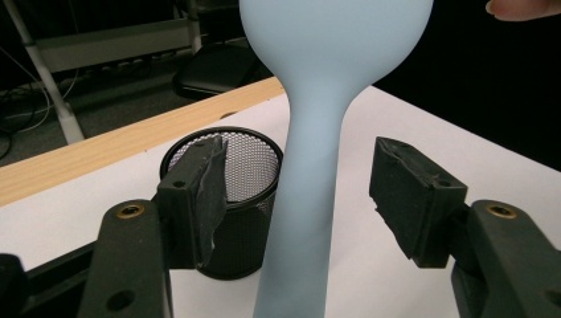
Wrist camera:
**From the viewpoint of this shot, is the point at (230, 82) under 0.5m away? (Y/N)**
N.

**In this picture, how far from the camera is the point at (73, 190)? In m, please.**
0.308m from the camera.

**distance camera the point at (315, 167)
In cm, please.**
The point at (315, 167) sits about 10.6cm away.

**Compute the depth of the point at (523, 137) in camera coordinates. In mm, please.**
559mm from the camera.

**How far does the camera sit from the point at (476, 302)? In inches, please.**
The depth is 2.5in.

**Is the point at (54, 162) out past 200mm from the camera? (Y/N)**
Y.

